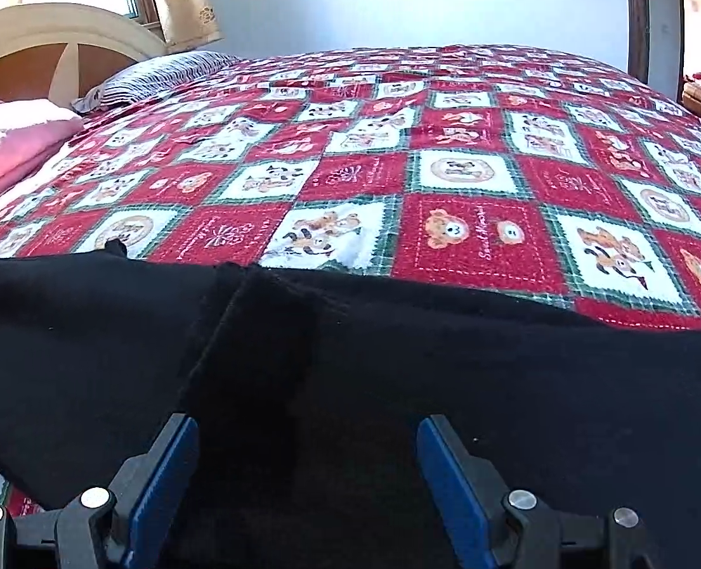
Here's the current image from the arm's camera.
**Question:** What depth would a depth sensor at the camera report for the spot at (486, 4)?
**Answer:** 165.1 cm.

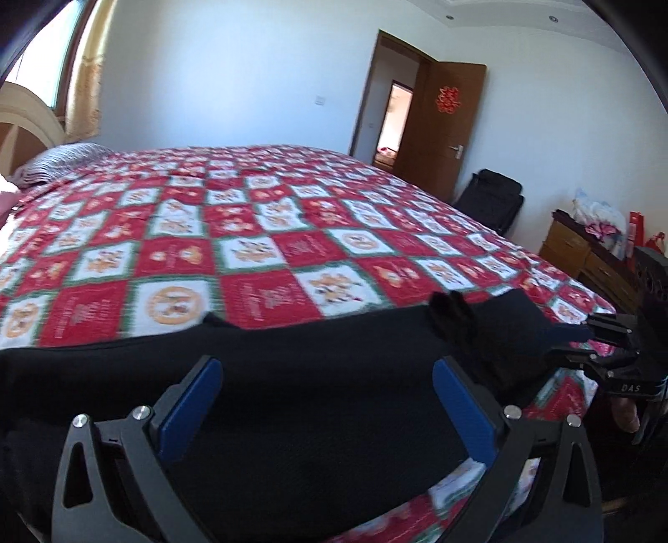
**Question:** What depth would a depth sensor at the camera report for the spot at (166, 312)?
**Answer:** 18.7 cm.

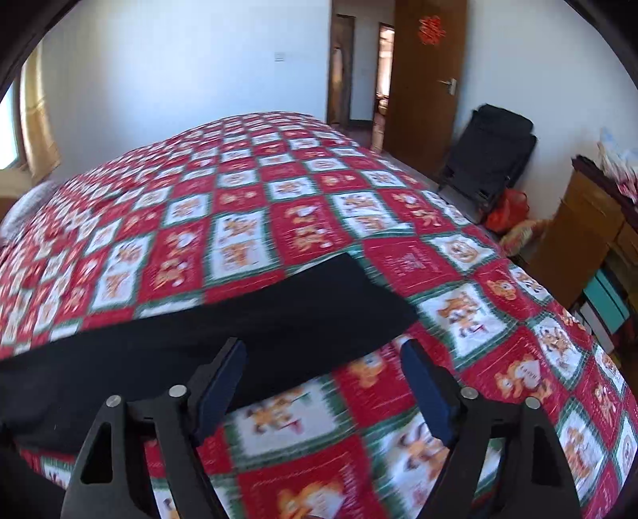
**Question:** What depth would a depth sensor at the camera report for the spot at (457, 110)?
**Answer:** 152.9 cm.

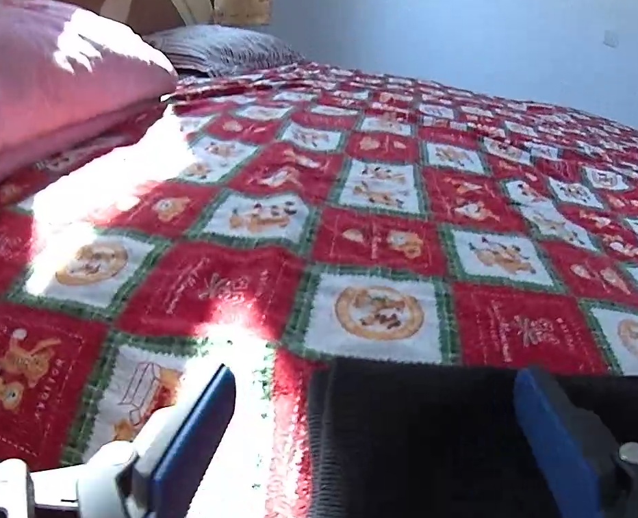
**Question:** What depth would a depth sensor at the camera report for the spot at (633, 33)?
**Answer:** 166.9 cm.

